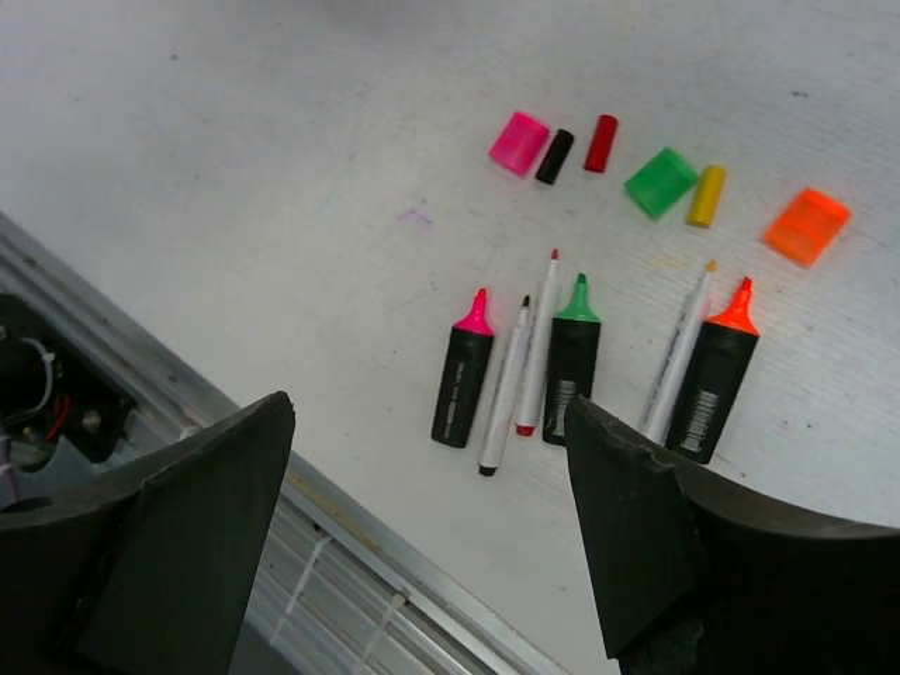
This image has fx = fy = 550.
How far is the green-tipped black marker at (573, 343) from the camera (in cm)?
31.3
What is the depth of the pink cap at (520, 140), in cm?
31.8
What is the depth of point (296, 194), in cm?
40.1
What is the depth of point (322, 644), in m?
0.392
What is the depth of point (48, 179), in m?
0.506
